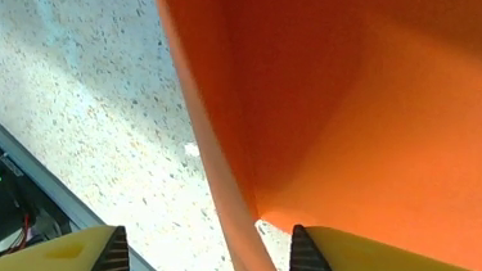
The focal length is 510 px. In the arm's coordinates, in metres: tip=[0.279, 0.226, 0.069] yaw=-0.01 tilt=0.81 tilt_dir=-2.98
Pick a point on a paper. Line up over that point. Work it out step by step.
Paper: at (393, 7)
Spot straight below the gripper: (384, 103)
Offset right in the image ≈ -0.003 m
Offset up in the image ≈ 0.027 m
Image right, in the arm's axes = (cos(yaw), sin(yaw)) = (cos(-0.01), sin(-0.01)) = (1.000, -0.010)
Image up, in the arm's axes = (-sin(yaw), cos(yaw)) = (0.010, 1.000)
Move = offset right × image right + offset up × image up = -0.003 × (1.000, -0.010) + 0.027 × (0.010, 1.000) = (-0.003, 0.027) m
New position = tip + move = (0.279, 0.226) + (-0.003, 0.027) = (0.276, 0.253) m
Distance to move = √((-0.003)² + 0.027²) = 0.027 m
Lined up before moving (within 0.02 m)? 0.027 ≥ 0.02, so no
